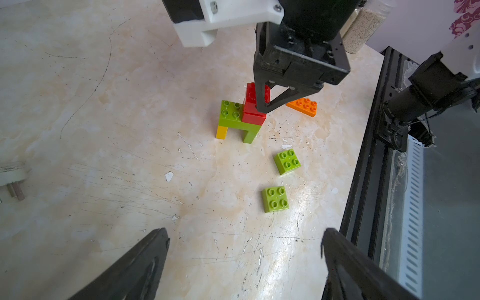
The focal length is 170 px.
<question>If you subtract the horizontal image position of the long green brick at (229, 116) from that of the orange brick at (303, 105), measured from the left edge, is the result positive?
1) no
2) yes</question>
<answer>2)</answer>
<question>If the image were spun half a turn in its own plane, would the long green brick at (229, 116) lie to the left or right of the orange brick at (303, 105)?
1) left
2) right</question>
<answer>2)</answer>
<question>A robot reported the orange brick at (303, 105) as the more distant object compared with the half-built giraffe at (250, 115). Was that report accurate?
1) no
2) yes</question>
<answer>2)</answer>
